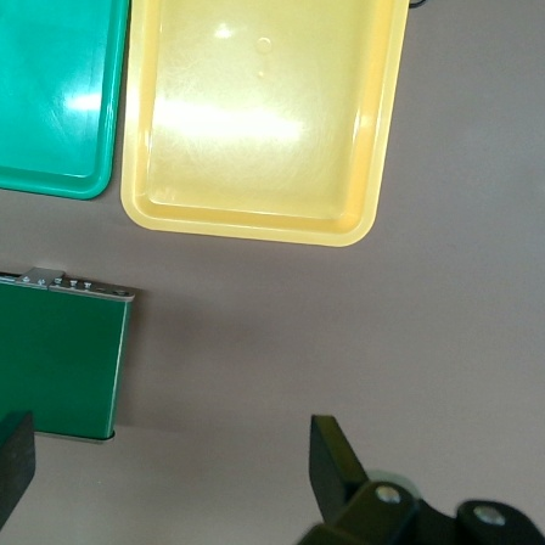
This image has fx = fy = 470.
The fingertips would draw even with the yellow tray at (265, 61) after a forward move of 35 centimeters.
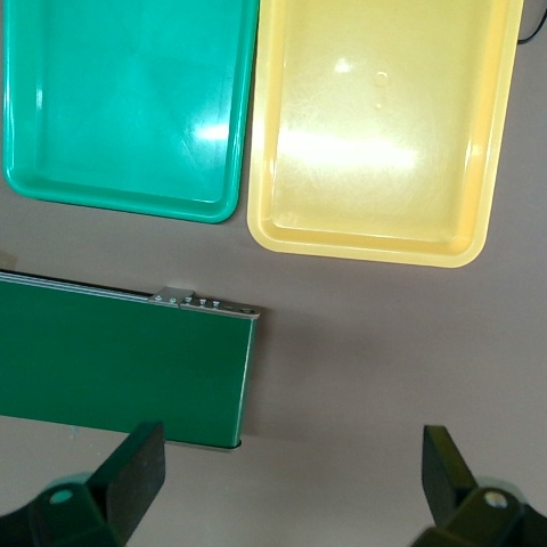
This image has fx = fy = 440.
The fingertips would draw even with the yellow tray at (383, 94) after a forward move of 35 centimeters.
